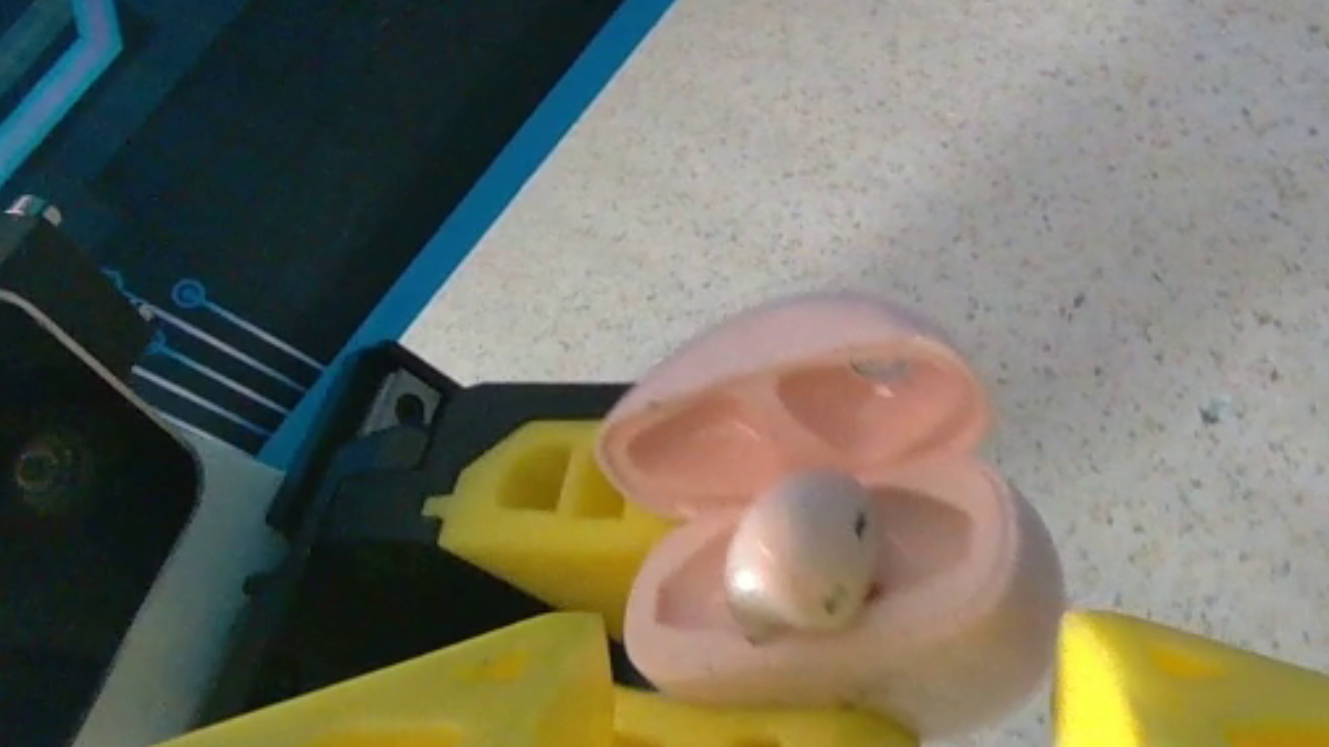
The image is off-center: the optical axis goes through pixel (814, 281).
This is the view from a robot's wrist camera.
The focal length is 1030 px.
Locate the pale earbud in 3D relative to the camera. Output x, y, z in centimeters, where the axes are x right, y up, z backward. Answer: (-0.1, -2.7, -9.8)
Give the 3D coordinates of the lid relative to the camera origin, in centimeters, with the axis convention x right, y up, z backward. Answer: (0.3, -1.1, -11.0)
